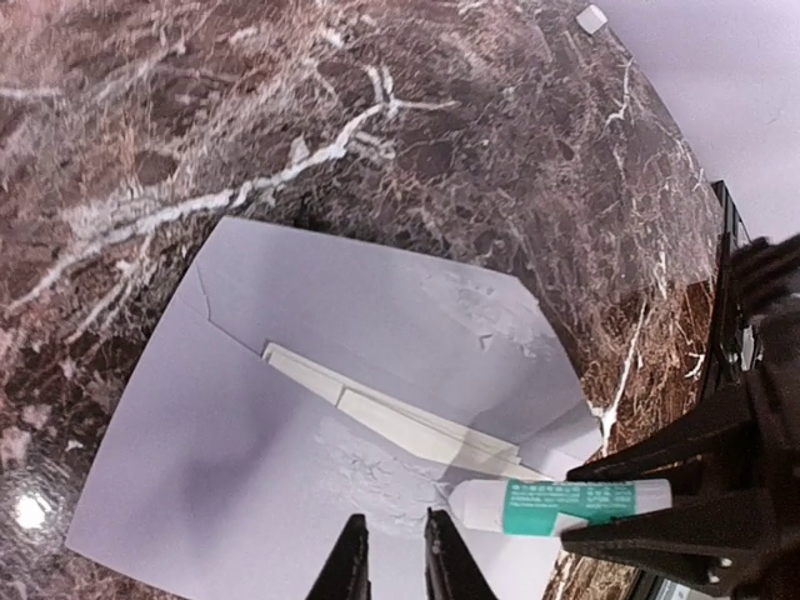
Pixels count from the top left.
**Question:** Reading the picture as a north-up map, is the white-and-green glue tube further south than the envelope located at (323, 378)?
**Answer:** yes

**Question:** Would a leftward swipe starting at the envelope, as seen by the camera, head toward the white-and-green glue tube?
**Answer:** no

**Question:** To close the gap between the envelope and the white-and-green glue tube by moving only the white-and-green glue tube, which way should the arm slide it in the image, left or right?
**Answer:** left

**Question:** If pixel rows were numbered from the bottom of the photo upward, which of the white-and-green glue tube or the envelope would sit on a lower-numbered row?
**Answer:** the white-and-green glue tube

